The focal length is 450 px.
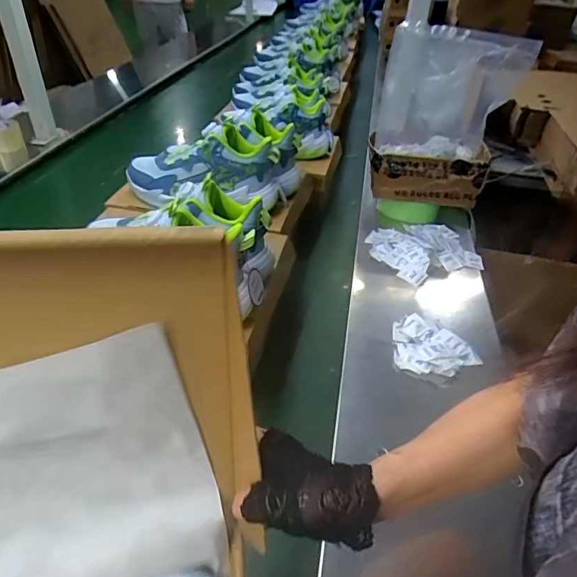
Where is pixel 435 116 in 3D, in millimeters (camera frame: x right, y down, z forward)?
(328, -385, 1003)

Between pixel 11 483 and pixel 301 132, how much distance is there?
83.6 cm

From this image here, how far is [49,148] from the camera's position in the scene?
126.2 cm

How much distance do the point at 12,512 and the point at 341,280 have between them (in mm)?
703

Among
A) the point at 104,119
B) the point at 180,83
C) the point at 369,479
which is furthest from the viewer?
the point at 180,83

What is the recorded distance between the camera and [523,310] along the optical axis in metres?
1.221

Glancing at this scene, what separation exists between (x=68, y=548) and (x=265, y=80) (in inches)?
47.09

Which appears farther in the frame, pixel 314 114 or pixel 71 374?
pixel 314 114

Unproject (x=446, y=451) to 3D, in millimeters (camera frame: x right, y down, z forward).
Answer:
(121, 125, 344)

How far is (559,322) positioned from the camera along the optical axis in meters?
1.231

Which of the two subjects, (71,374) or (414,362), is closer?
(71,374)

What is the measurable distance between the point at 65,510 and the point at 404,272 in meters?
0.656

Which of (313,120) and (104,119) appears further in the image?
(104,119)

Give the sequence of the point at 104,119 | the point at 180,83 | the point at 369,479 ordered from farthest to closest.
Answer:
the point at 180,83 > the point at 104,119 > the point at 369,479

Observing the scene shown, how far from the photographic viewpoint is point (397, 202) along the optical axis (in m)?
0.958

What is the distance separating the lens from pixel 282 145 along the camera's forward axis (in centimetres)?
78.9

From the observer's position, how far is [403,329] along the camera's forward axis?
0.700 meters

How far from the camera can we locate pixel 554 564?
21.2 cm

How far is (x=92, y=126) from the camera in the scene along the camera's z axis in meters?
1.389

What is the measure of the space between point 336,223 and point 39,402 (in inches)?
35.91

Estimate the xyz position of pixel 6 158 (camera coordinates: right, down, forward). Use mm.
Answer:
(-759, -351, 1202)

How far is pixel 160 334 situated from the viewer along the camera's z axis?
30.4 cm

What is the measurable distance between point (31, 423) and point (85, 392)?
42 millimetres
